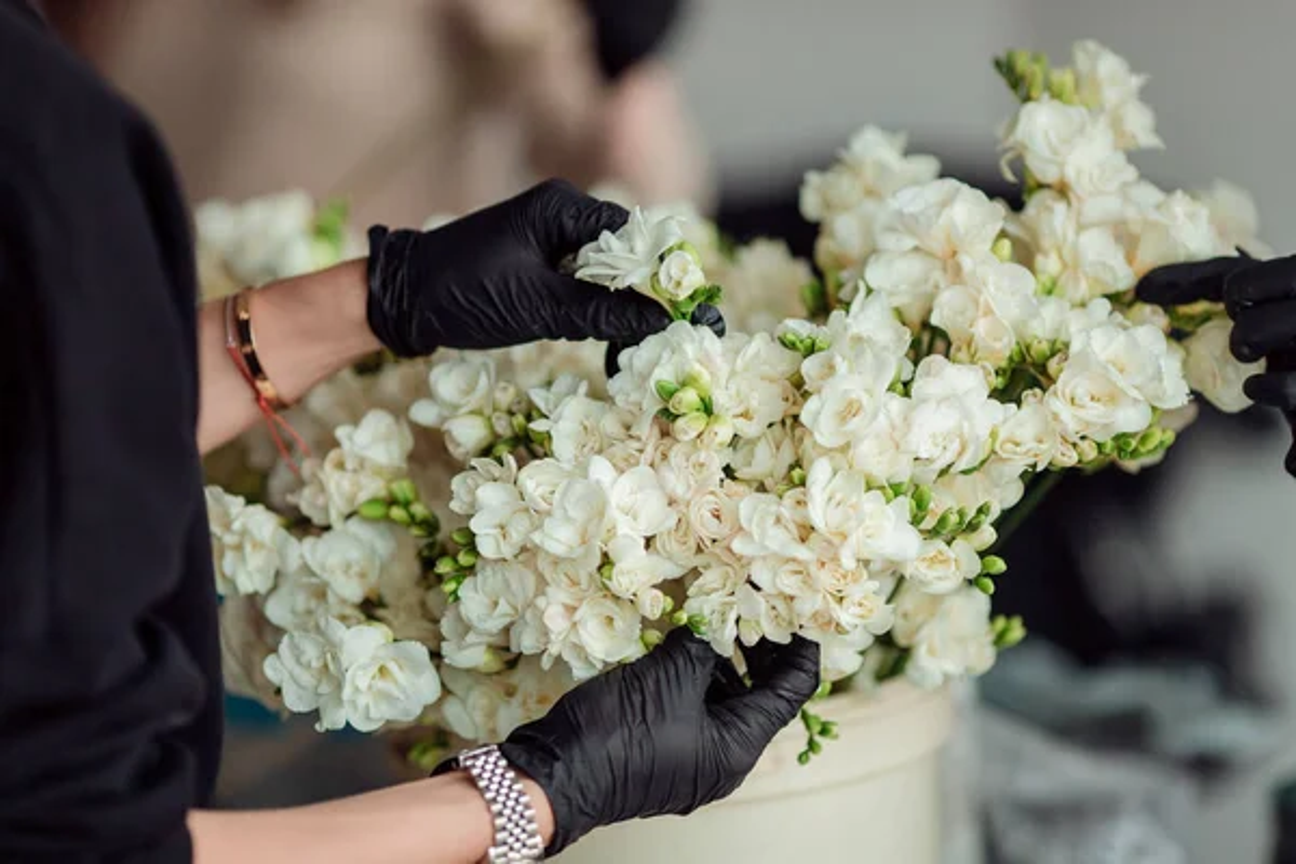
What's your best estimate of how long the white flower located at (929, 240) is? 6.7 cm
